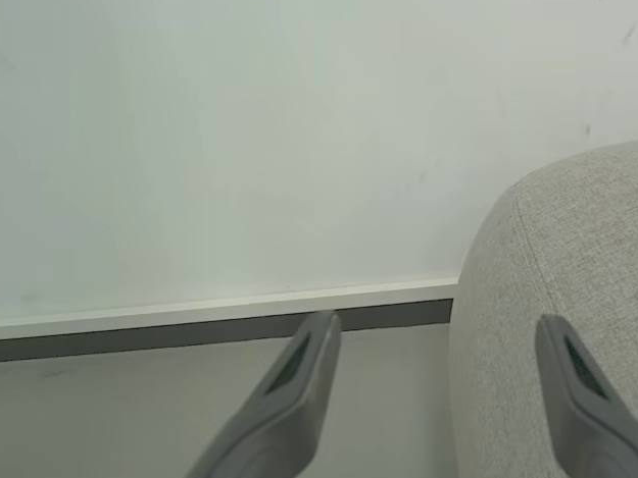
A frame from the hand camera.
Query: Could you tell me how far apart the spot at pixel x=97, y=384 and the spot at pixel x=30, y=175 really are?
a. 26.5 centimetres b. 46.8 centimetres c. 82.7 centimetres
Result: a
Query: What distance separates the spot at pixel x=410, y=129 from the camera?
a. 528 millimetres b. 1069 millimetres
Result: a
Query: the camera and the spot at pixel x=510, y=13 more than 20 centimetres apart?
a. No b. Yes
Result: b
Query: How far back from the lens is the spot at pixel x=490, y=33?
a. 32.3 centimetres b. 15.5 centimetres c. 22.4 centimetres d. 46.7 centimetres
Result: d
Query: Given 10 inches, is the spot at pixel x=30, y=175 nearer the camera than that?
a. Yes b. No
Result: b
